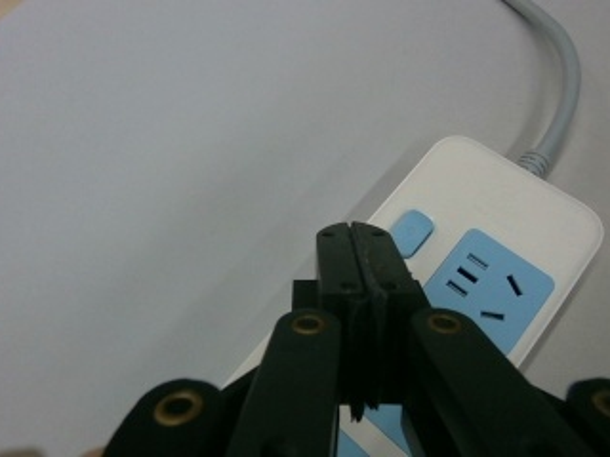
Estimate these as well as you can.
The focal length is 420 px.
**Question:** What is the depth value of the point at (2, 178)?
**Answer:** 22.7 cm

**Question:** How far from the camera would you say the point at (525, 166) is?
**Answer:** 17.1 cm

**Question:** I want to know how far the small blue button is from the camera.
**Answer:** 15.5 cm

